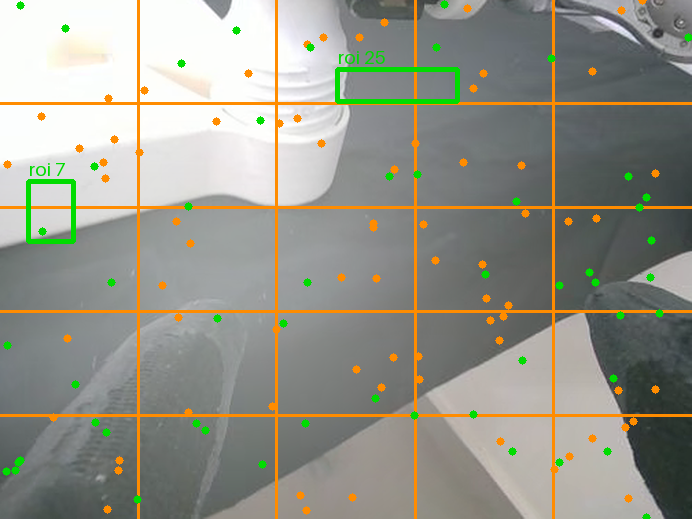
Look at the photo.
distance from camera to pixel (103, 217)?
~23.4 centimetres
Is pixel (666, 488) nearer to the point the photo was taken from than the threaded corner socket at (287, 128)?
Yes
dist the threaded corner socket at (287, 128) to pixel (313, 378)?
~10.5 centimetres
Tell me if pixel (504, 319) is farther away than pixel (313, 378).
Yes
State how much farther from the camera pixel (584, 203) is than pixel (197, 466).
~23.8 centimetres
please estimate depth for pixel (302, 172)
~24.2 centimetres
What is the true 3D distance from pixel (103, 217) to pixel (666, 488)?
~22.0 centimetres
